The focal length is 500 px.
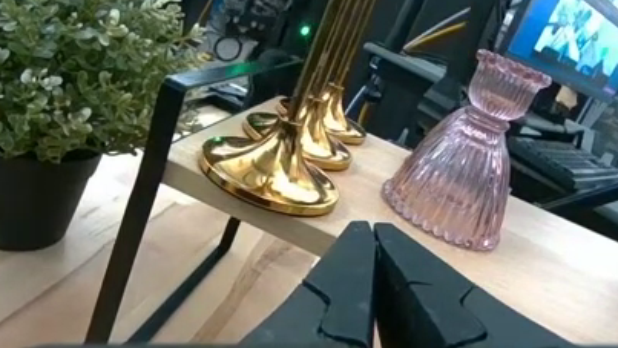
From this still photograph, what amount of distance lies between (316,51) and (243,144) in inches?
2.11

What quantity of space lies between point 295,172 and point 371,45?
108.1 cm

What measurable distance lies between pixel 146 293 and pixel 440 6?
109.4 cm

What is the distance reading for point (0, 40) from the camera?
0.255 metres

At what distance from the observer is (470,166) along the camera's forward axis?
252mm

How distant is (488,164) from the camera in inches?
10.00

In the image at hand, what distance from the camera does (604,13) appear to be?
1.086 m

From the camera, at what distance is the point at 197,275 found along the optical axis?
1.289ft

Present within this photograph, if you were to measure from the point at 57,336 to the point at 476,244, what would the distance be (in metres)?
0.242

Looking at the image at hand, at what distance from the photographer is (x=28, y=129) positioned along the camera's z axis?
260 mm

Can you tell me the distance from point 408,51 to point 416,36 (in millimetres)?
61

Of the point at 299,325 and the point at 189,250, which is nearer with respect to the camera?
the point at 299,325

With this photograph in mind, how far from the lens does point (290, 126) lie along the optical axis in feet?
0.733

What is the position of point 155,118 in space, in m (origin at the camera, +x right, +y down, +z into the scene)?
(-0.062, -0.023, 0.205)

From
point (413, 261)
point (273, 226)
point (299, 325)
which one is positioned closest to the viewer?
point (299, 325)

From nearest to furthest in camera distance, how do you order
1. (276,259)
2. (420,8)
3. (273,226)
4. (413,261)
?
(413,261), (273,226), (276,259), (420,8)

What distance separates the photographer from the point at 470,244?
0.249m

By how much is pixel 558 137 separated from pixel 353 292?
49.01 inches

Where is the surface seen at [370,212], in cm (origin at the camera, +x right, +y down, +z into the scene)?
(3.0, 1.9, 24.3)

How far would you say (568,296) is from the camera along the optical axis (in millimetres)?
237

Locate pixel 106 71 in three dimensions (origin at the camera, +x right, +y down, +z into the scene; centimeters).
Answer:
(-11.3, -5.8, 28.0)

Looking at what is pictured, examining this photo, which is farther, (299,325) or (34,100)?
(34,100)

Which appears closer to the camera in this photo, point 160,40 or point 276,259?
point 160,40
